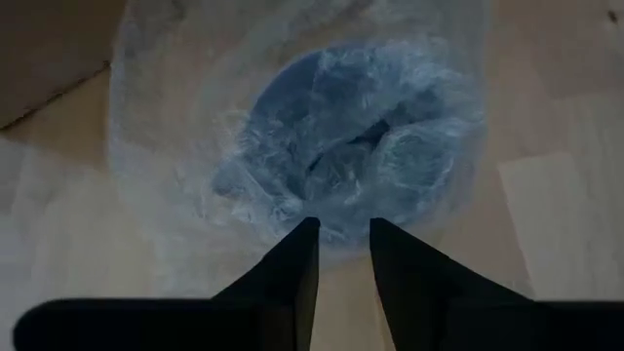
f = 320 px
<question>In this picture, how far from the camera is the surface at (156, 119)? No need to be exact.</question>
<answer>295 millimeters</answer>
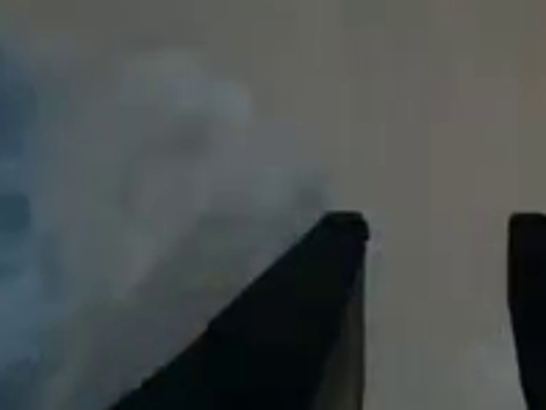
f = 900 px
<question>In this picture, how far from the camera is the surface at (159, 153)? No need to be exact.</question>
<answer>211 millimeters</answer>
